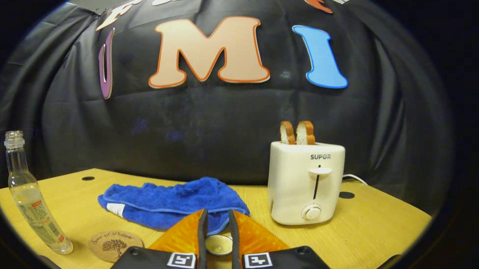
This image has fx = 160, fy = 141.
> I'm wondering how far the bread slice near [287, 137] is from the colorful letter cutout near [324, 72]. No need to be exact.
Around 32 cm.
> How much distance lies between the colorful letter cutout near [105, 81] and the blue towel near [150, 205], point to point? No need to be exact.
Around 56 cm.
